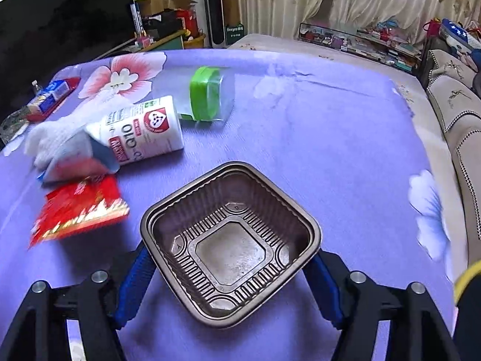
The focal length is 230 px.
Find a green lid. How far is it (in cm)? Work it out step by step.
Pixel: (204, 85)
Opposite edges: (189, 92), (219, 94)
Span in the image = √((219 − 189)² + (94 − 92)²) = 30 px
Physical span ≈ 2.6 cm
Distance from the camera = focal length × physical span / span in the image = 230 × 2.6 / 30 = 19.9 cm
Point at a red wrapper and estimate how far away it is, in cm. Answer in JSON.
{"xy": [90, 203], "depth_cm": 11.6}
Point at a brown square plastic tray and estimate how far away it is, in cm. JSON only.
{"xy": [229, 238], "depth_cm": 11.2}
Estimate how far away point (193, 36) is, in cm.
195.8
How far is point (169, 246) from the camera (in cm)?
10.8
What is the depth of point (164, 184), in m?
0.17
